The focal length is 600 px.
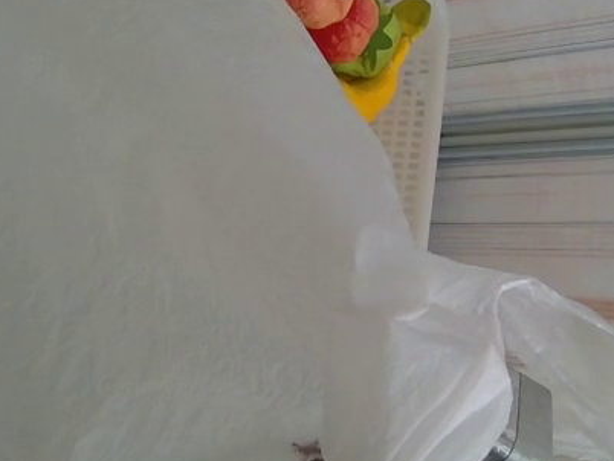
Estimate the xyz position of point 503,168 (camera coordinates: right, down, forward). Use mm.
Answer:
(292, -91, 873)

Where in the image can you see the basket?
(413, 109)

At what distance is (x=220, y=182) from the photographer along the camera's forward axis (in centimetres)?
24.9

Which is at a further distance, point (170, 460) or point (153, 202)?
point (153, 202)

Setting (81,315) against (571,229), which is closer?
(81,315)

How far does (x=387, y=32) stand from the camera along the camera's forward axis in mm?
443

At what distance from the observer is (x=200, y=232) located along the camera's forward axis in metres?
0.244

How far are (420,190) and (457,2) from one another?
25.6 cm

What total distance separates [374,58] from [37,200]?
28.3 cm

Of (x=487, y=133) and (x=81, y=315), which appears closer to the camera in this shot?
(x=81, y=315)

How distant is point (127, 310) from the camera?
23.6cm

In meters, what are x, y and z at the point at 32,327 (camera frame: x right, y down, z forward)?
(-0.107, 0.038, 0.238)

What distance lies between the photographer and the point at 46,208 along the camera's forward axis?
0.250 m

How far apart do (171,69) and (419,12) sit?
33.1 cm

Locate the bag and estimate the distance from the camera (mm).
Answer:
(98, 214), 250 mm

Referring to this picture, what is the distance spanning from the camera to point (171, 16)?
27.5 cm

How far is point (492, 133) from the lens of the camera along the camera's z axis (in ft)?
2.875

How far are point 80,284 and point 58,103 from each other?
7.9cm

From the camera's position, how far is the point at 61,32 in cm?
26.8
